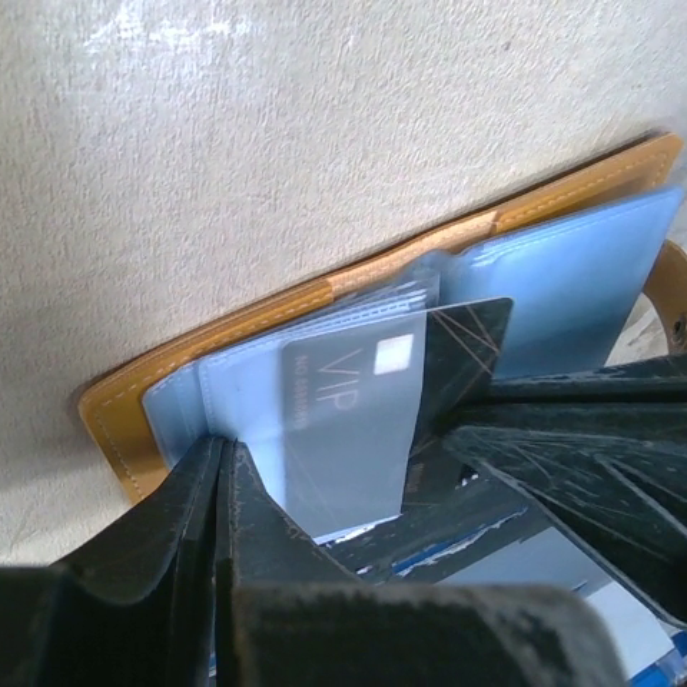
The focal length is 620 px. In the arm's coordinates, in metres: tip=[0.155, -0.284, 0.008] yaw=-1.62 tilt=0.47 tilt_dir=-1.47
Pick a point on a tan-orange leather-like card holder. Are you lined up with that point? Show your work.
Tan-orange leather-like card holder: at (629, 172)
Going straight down, the gripper lands at: (209, 431)
Error right in the picture ≈ 0.113 m
Error up in the picture ≈ 0.048 m
Picture right, in the arm's axes = (cos(yaw), sin(yaw)) = (cos(-1.62), sin(-1.62)) = (-0.049, -0.999)
Picture up, in the arm's axes = (-sin(yaw), cos(yaw)) = (0.999, -0.049)
Move = error right × picture right + error up × picture up = 0.113 × (-0.049, -0.999) + 0.048 × (0.999, -0.049) = (0.042, -0.115) m
Goal = tip + move = (0.155, -0.284) + (0.042, -0.115) = (0.197, -0.399) m
Length of the move = √(0.042² + (-0.115)²) = 0.122 m
Lined up (within 0.02 m)? 0.122 ≥ 0.02, so no
